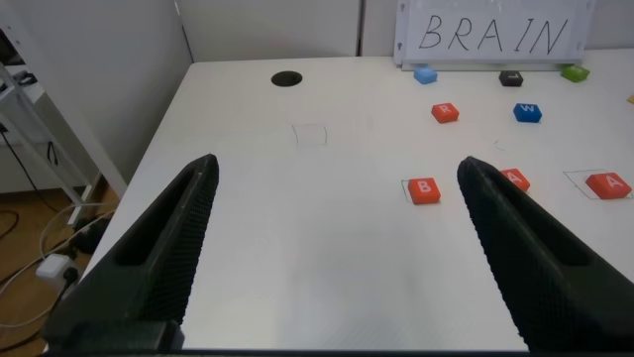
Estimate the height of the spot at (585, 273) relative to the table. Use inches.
about 9.2 inches
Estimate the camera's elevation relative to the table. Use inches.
about 11.8 inches
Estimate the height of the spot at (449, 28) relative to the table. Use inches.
about 2.6 inches
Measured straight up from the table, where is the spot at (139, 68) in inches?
about 2.0 inches
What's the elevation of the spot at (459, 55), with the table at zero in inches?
about 1.0 inches
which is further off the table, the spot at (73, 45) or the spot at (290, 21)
the spot at (73, 45)
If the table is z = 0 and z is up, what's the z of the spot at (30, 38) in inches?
about 6.6 inches
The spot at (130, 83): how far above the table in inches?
about 1.8 inches
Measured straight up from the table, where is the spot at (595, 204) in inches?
about 0.0 inches
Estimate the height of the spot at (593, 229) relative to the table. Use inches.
about 0.0 inches
